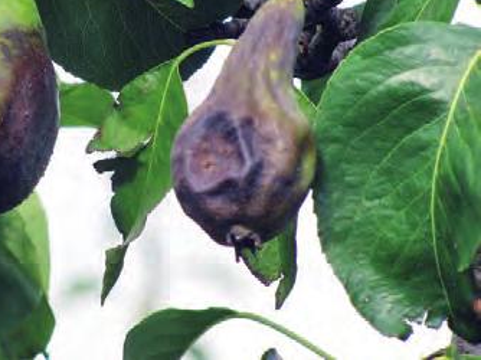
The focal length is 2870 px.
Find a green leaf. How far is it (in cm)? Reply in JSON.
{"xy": [140, 153], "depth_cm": 91.9}
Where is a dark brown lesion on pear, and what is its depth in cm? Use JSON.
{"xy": [12, 126], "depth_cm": 81.8}
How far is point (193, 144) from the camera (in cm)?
80.1
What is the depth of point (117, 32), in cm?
94.8
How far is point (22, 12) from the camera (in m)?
0.856
